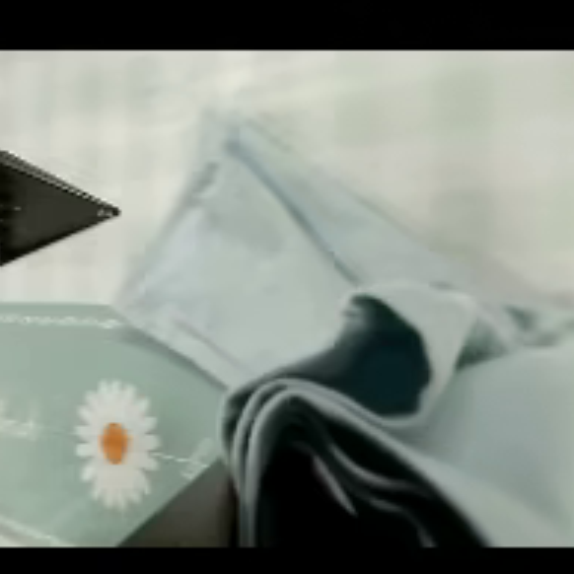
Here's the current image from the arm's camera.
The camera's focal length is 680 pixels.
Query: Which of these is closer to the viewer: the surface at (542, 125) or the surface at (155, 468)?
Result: the surface at (542, 125)
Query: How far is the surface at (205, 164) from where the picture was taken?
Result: ~0.589 metres
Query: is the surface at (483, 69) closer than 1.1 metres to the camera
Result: yes
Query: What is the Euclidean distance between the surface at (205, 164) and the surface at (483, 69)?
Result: ~0.238 metres
